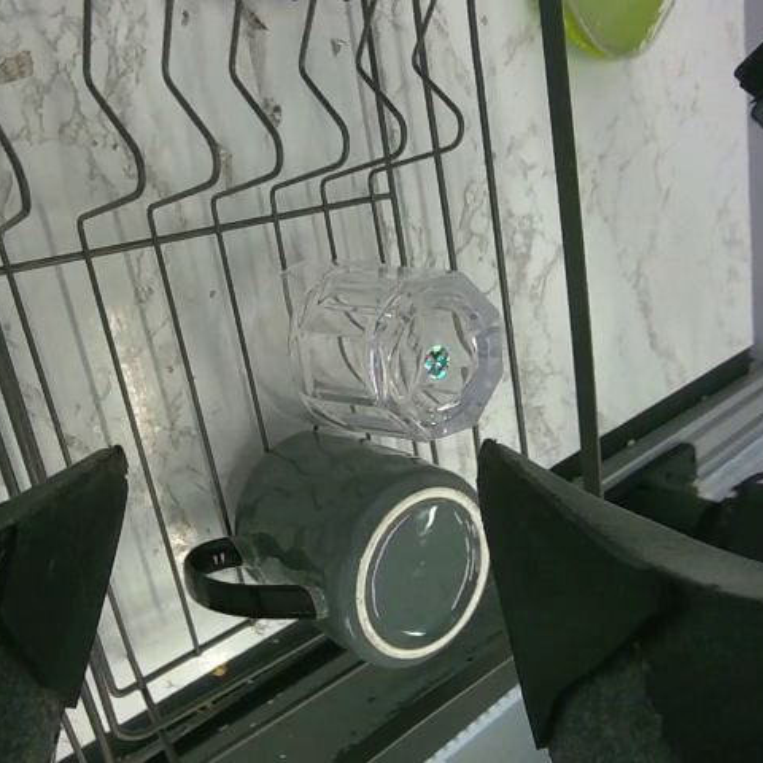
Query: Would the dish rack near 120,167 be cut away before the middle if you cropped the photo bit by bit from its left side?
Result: yes
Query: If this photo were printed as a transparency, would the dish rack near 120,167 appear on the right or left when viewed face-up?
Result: left
